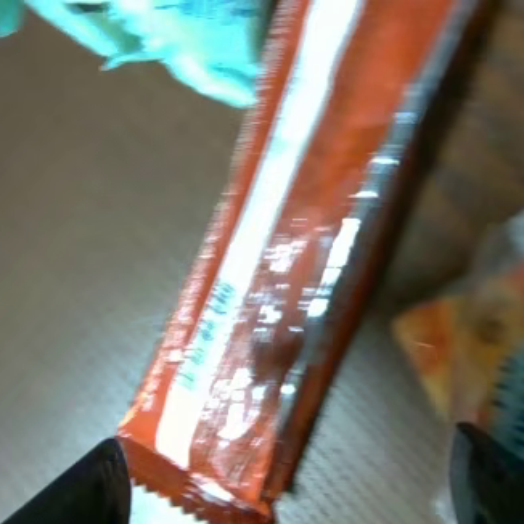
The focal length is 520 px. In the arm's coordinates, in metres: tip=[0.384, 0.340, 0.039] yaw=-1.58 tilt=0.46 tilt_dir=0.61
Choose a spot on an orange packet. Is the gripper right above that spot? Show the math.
Orange packet: at (219, 420)
Spot straight below the gripper: (315, 422)
Gap right in the image ~ -0.022 m
Gap up in the image ~ 0.002 m
Image right, in the arm's axes = (cos(yaw), sin(yaw)) = (cos(-1.58), sin(-1.58)) = (-0.009, -1.000)
Image up, in the arm's axes = (-sin(yaw), cos(yaw)) = (1.000, -0.009)
Move = gap right * image right + gap up * image up = -0.022 * (-0.009, -1.000) + 0.002 * (1.000, -0.009) = (0.002, 0.022) m
New position = tip + move = (0.384, 0.340) + (0.002, 0.022) = (0.386, 0.362) m
Length of the move = sqrt(0.002**2 + 0.022**2) = 0.022 m
Lined up (within 0.02 m)? 0.022 >= 0.02, so no
